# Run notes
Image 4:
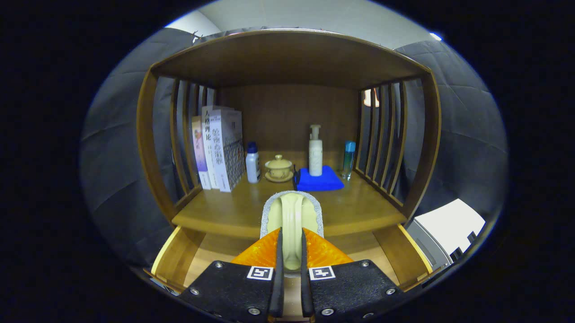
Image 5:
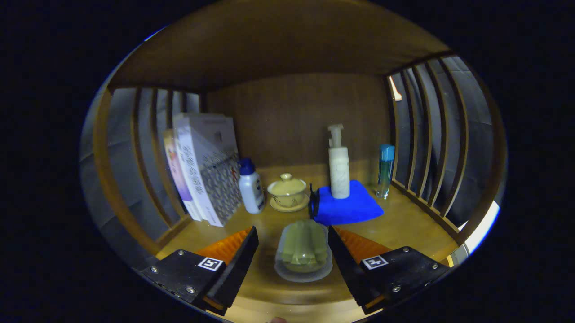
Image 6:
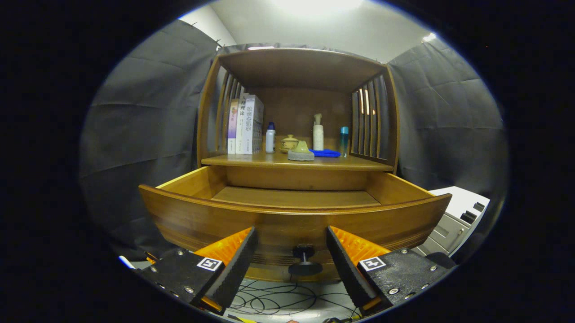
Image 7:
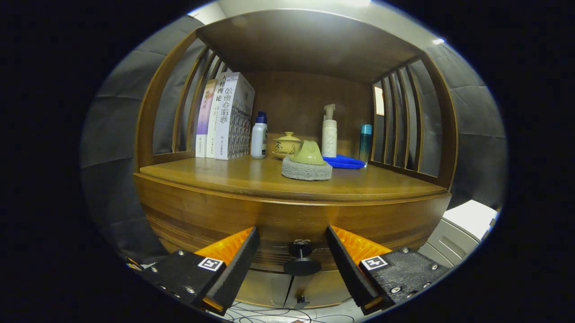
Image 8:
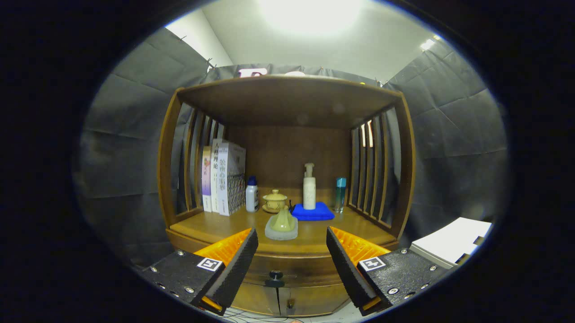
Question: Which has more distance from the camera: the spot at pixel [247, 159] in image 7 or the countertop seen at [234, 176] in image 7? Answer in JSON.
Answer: {"result": "spot at pixel [247, 159] in image 7"}

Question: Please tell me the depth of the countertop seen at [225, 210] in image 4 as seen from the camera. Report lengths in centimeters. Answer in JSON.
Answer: {"result_cm": 29.8}

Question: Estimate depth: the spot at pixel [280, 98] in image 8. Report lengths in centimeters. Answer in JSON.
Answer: {"result_cm": 32.7}

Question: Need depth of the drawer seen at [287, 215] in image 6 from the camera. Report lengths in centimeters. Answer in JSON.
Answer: {"result_cm": 13.8}

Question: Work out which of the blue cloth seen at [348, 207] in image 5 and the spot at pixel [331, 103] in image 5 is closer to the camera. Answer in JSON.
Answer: {"result": "blue cloth seen at [348, 207] in image 5"}

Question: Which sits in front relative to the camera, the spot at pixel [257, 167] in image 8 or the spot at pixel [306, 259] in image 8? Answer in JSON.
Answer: {"result": "spot at pixel [306, 259] in image 8"}

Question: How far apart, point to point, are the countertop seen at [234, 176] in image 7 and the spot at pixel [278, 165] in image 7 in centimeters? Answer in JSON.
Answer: {"result_cm": 12.2}

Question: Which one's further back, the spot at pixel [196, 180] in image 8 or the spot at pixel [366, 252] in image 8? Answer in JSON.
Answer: {"result": "spot at pixel [196, 180] in image 8"}

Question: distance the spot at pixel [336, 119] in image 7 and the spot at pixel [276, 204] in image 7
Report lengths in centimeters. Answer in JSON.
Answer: {"result_cm": 44.3}

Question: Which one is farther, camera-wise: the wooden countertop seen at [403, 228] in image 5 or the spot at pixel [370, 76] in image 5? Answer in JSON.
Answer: {"result": "spot at pixel [370, 76] in image 5"}

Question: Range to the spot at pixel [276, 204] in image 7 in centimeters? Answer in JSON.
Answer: {"result_cm": 13.8}

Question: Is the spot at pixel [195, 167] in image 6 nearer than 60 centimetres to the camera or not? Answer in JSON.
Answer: {"result": false}

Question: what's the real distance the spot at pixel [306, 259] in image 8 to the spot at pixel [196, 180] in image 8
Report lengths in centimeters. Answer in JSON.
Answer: {"result_cm": 38.5}

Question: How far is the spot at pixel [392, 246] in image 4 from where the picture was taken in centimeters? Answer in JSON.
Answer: {"result_cm": 24.0}

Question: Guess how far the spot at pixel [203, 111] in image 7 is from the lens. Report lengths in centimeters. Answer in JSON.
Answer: {"result_cm": 29.2}

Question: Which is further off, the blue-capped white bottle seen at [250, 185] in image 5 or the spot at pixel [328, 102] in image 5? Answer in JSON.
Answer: {"result": "spot at pixel [328, 102] in image 5"}

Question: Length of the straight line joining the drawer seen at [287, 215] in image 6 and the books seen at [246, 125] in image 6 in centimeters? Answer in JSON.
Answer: {"result_cm": 44.2}

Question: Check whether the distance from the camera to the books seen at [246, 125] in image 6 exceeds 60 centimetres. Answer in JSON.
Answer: {"result": false}

